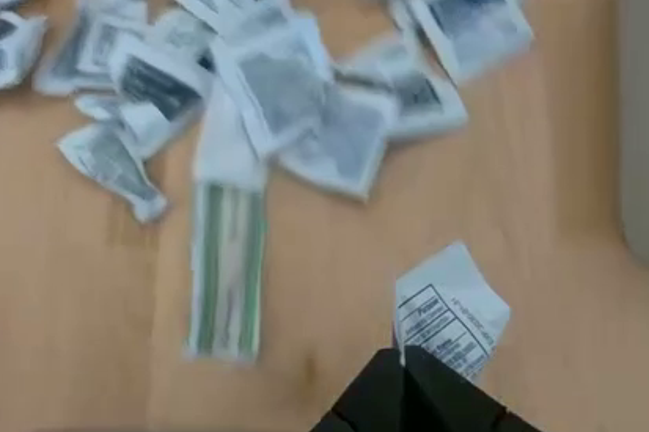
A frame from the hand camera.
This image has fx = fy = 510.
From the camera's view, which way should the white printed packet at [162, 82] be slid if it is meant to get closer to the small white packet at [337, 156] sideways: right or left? right
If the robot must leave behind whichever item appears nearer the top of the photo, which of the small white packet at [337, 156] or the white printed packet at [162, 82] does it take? the small white packet
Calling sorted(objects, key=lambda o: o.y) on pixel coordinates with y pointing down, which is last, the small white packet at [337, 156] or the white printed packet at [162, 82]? the small white packet
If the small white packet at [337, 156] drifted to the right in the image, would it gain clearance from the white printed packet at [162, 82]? yes
